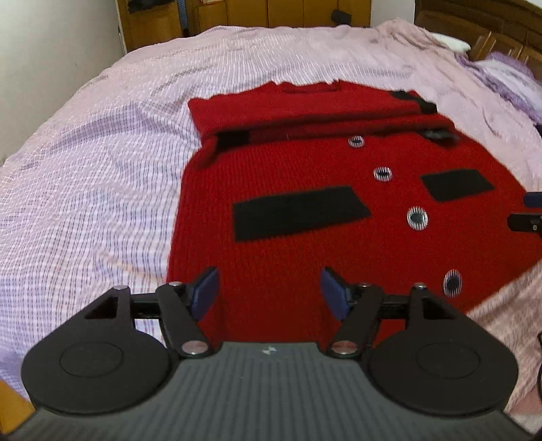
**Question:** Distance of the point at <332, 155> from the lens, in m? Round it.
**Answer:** That's 0.29 metres.

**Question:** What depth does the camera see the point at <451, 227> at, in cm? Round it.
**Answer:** 20 centimetres or so.

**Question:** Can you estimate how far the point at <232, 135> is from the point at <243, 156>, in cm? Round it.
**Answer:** roughly 4 centimetres

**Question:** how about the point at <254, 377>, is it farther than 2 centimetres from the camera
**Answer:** yes

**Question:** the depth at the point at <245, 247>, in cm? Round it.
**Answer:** Estimated at 20 centimetres.

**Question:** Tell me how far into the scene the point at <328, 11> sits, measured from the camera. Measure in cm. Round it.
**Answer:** Roughly 210 centimetres from the viewpoint.

